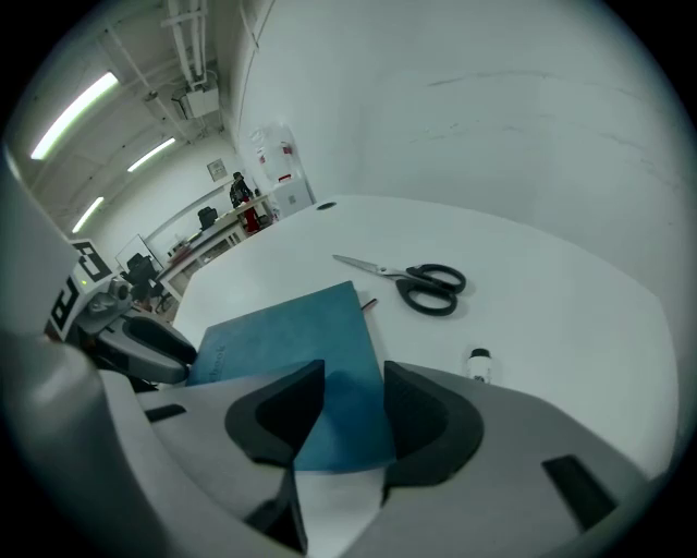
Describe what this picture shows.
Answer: A gripper's two jaws reach over a white table holding a blue book, black-handled scissors and a small white item with a black top, with a lab-like room in the background.
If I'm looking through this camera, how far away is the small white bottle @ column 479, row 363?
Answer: 85 millimetres
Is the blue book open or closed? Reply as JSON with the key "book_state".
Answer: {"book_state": "closed"}
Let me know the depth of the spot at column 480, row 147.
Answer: 291 millimetres
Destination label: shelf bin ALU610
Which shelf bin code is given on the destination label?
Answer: The destination label gives shelf bin ALU610.
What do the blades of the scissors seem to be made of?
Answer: The blades seem to be made of metal.
